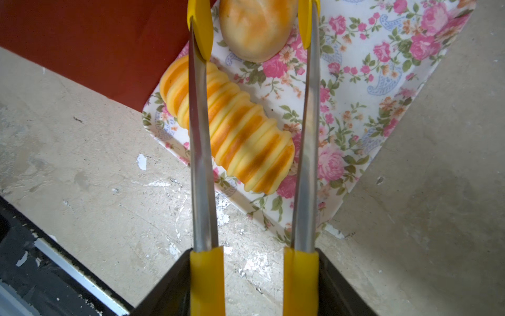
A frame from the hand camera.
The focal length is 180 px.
Considering only the image's vertical axis, the way the round bun lies from the floral tray near (369, 82) is up.
Along the image's vertical axis, the floral tray near (369, 82) is displaced from the ridged loaf in this direction: up.
Carrying the round bun to the floral tray near (369, 82) means a horizontal move to the right in the frame.
Horizontally in the image, the ridged loaf is, relative to the floral tray near (369, 82), to the left.
